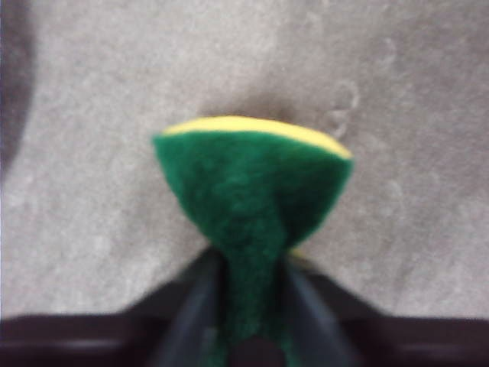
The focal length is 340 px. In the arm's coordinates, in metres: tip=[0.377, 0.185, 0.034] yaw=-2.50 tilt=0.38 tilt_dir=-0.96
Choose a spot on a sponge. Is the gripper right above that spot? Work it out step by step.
Sponge: at (257, 183)
Where the gripper would land: (253, 265)
Offset right in the picture ≈ 0.001 m
Offset up in the picture ≈ 0.029 m
Picture right, in the arm's axes = (cos(yaw), sin(yaw)) = (cos(-2.50), sin(-2.50)) = (-0.801, -0.598)
Picture up, in the arm's axes = (-sin(yaw), cos(yaw)) = (0.598, -0.801)
Move = offset right * picture right + offset up * picture up = 0.001 * (-0.801, -0.598) + 0.029 * (0.598, -0.801) = (0.017, -0.024) m
Target = tip + move = (0.377, 0.185) + (0.017, -0.024) = (0.394, 0.161) m
Length of the move = sqrt(0.017^2 + (-0.024)^2) = 0.029 m
Lined up (within 0.02 m)? 0.029 >= 0.02, so no
